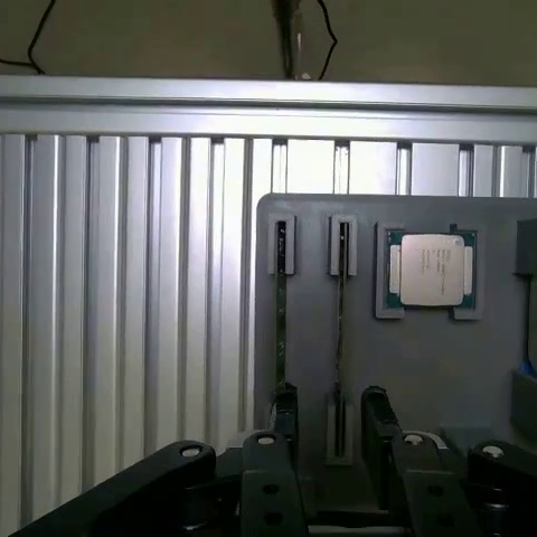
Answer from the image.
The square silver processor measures 3.8 centimetres across.
